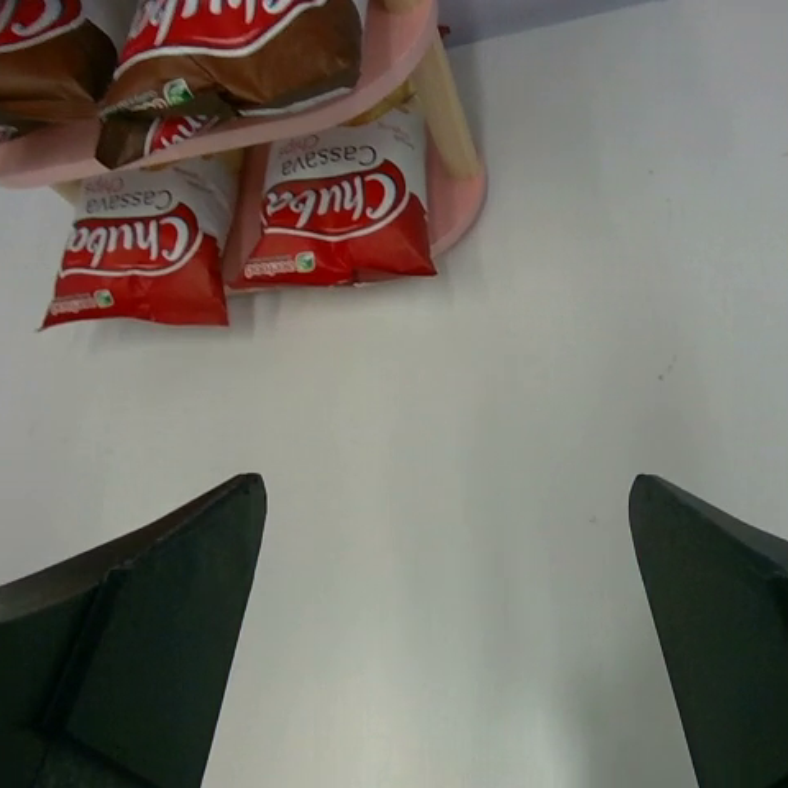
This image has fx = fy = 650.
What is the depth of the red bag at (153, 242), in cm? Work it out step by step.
True span ≈ 13.8 cm
Edge pixels: (68, 244), (224, 241)
Apparent span = √((224 - 68)² + (244 - 241)²) = 156 px
Distance = focal length × true span / apparent span = 650 × 13.8 / 156 = 57.5 cm
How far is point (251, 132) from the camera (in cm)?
42.1
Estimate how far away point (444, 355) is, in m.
0.539
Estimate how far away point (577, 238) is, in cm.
55.0
